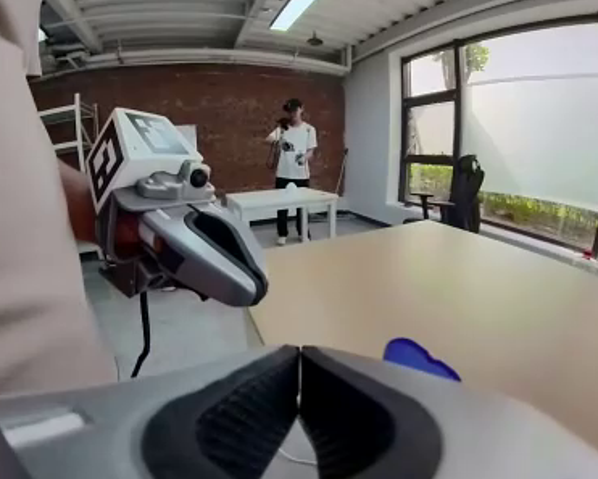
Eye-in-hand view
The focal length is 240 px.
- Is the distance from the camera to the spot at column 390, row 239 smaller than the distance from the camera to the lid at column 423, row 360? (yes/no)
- no
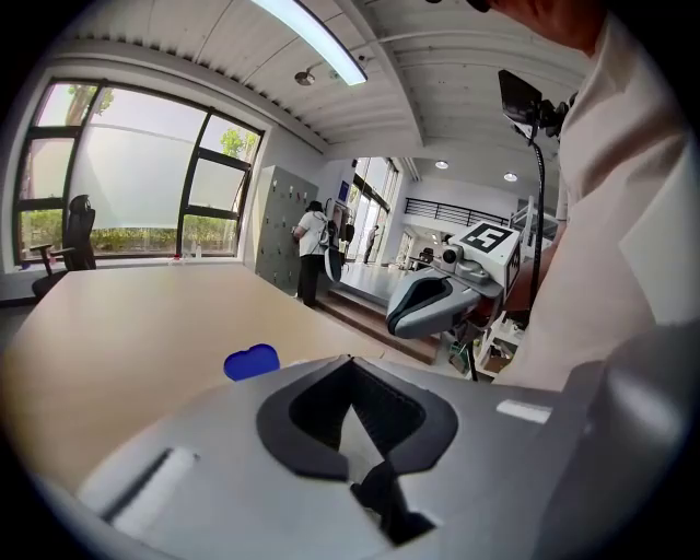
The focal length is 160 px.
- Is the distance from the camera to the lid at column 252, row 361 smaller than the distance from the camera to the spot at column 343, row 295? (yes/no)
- yes
